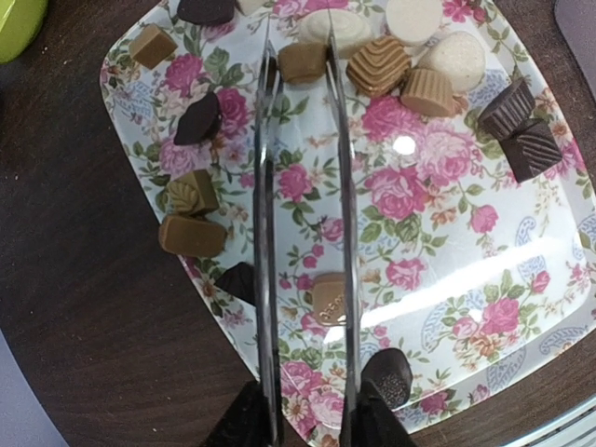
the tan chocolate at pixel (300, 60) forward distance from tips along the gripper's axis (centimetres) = 8.9
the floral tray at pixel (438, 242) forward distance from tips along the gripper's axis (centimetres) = 7.1
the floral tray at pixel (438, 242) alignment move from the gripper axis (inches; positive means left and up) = [-2.5, 0.8]
